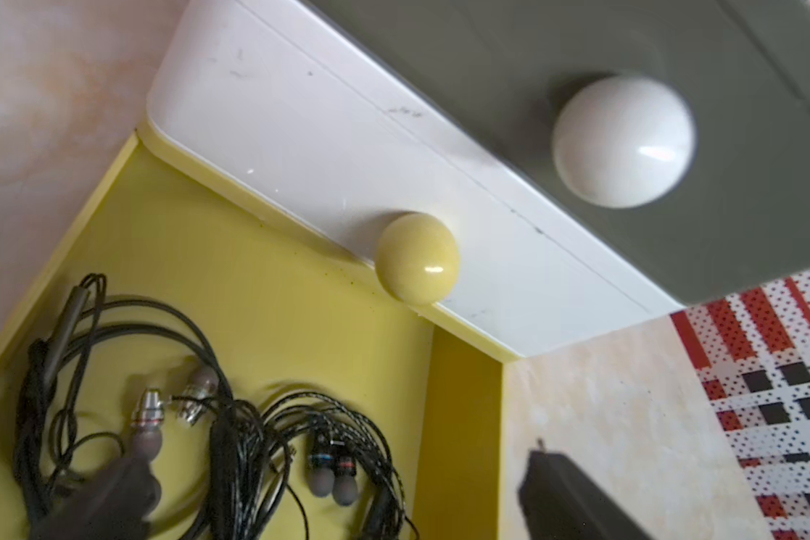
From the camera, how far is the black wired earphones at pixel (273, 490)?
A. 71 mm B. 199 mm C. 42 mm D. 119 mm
B.
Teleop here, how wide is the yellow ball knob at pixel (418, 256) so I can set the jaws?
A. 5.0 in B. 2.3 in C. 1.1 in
C.
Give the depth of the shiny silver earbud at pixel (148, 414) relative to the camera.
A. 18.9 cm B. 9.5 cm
A.
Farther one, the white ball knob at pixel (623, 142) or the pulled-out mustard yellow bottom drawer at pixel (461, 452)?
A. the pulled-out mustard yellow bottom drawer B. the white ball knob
A.
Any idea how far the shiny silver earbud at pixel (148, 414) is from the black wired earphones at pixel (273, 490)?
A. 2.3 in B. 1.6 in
A.
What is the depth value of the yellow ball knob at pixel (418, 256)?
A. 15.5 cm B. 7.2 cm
A.
